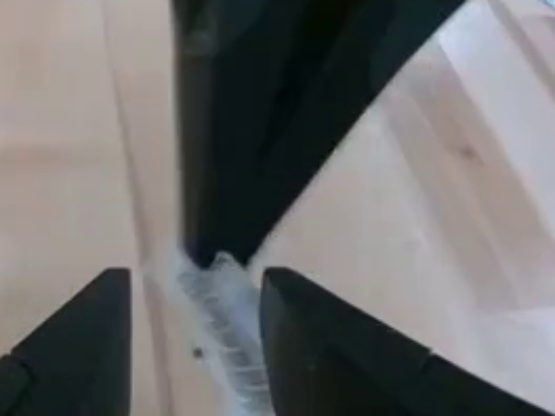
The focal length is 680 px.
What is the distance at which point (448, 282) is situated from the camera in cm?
21.4

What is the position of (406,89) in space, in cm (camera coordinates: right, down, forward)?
(4.6, -4.4, 26.6)

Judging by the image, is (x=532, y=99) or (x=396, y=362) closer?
(x=396, y=362)

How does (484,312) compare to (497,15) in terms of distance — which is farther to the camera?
(497,15)

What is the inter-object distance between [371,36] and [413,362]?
53 millimetres

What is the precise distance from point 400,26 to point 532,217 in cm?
15.0

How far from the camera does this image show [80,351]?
0.239 feet

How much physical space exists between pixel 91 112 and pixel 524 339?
144 millimetres

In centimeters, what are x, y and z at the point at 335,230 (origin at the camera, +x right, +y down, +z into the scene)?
(1.6, 0.7, 21.3)

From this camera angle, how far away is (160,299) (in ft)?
0.59

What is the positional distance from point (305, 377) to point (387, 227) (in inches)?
5.32

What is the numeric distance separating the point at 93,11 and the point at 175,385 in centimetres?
14.7

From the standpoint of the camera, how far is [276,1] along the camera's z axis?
0.330 ft

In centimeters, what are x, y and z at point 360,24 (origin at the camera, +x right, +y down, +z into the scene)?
(1.2, -2.8, 10.7)

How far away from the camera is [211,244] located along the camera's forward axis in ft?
0.38

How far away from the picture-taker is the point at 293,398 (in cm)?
9.4

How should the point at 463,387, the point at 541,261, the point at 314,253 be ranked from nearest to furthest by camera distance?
the point at 463,387 → the point at 314,253 → the point at 541,261

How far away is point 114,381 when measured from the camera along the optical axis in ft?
0.26

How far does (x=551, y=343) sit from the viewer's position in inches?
8.30

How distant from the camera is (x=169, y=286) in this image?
18.4 cm

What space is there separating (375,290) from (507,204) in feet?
0.21

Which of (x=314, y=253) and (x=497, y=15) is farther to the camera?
(x=497, y=15)

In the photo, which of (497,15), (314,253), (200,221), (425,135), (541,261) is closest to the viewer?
(200,221)
